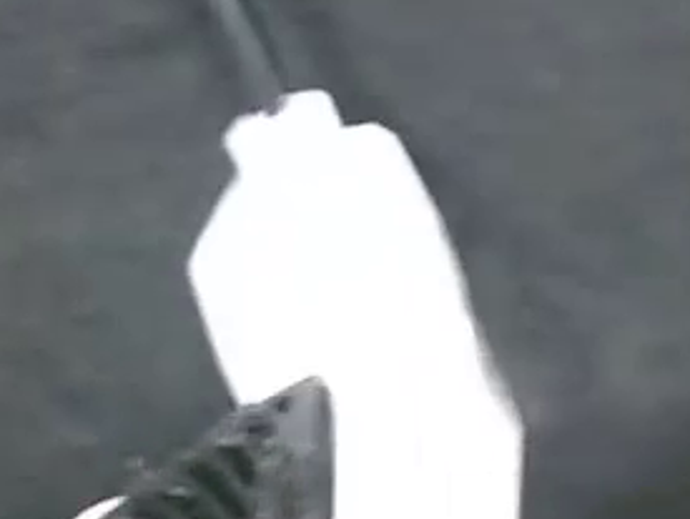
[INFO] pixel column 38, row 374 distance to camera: 15.2 centimetres
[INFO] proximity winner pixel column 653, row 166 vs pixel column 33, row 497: pixel column 653, row 166
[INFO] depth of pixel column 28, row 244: 14.4 centimetres
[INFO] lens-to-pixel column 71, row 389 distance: 15.3 centimetres
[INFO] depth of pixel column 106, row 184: 14.1 centimetres
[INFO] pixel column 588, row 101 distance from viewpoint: 13.6 centimetres
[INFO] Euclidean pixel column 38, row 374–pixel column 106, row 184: 2.9 centimetres
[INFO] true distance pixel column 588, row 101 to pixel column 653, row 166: 1.2 centimetres
